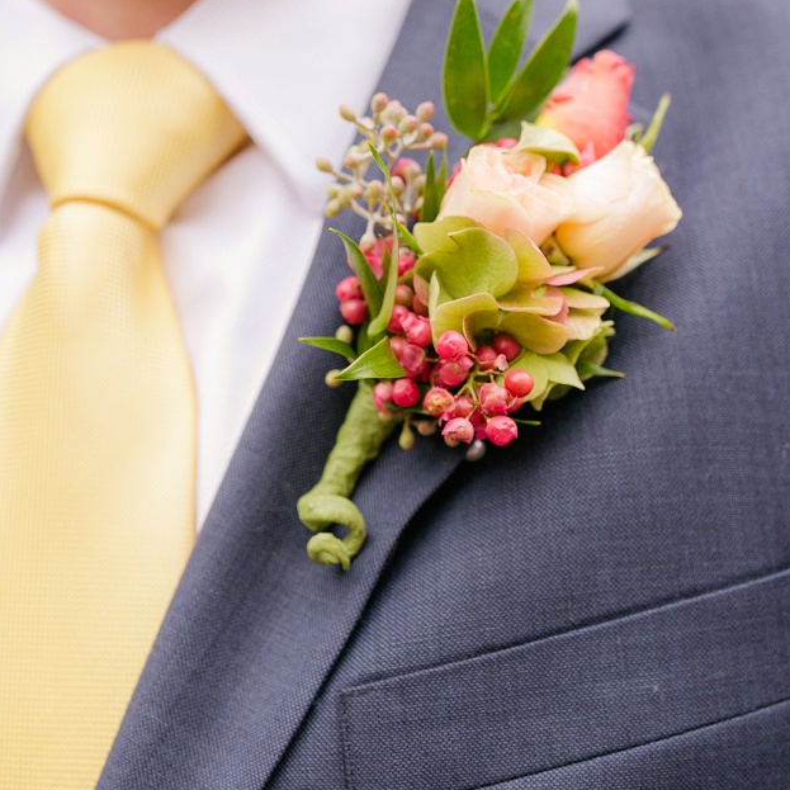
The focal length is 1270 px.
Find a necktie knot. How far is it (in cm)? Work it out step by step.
Position in the image: (129, 129)
Edge pixels: (27, 135), (241, 127)
Size in the image = sqrt((241 - 27)**2 + (135 - 127)**2) = 214 px
Real size ~ 5.2 cm
Distance from the camera = focal length * real size / size in the image = 1270 * 5.2 / 214 = 30.9 cm
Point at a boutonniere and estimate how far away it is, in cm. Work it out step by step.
Position in the image: (483, 251)
Edge pixels: (337, 562), (575, 0)
Size in the image = sqrt((575 - 337)**2 + (562 - 0)**2) = 610 px
Real size ~ 11.4 cm
Distance from the camera = focal length * real size / size in the image = 1270 * 11.4 / 610 = 23.7 cm
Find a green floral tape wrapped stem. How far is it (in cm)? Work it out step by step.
Position in the image: (344, 481)
Edge pixels: (321, 563), (373, 382)
Size in the image = sqrt((373 - 321)**2 + (563 - 382)**2) = 188 px
Real size ~ 3.7 cm
Distance from the camera = focal length * real size / size in the image = 1270 * 3.7 / 188 = 25.0 cm
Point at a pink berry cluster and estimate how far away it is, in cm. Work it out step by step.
Position in the image: (441, 365)
Edge pixels: (351, 275), (514, 439)
Size in the image = sqrt((514 - 351)**2 + (439 - 275)**2) = 231 px
Real size ~ 4.3 cm
Distance from the camera = focal length * real size / size in the image = 1270 * 4.3 / 231 = 23.6 cm
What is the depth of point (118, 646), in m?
0.26
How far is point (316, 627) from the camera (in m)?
0.25
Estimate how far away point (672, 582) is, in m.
0.25
